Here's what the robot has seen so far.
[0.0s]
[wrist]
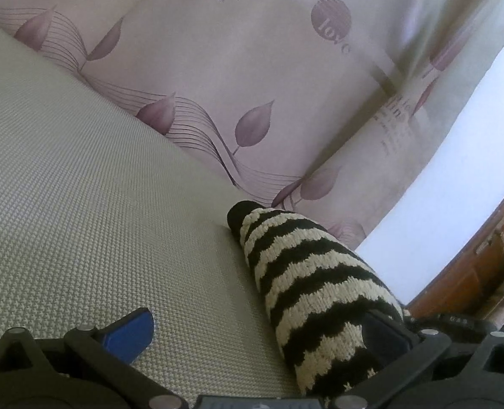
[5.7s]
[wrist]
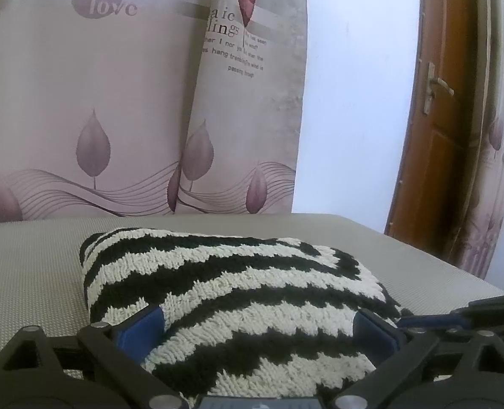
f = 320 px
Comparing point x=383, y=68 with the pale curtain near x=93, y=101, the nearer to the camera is the pale curtain near x=93, y=101.
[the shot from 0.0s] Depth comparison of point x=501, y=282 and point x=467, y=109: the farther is point x=501, y=282.
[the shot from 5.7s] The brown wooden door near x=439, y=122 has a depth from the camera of 36.4 inches.
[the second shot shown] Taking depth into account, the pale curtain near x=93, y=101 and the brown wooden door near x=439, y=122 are 39.9 inches apart.
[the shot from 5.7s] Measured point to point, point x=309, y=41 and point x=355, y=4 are 7.7 inches apart.
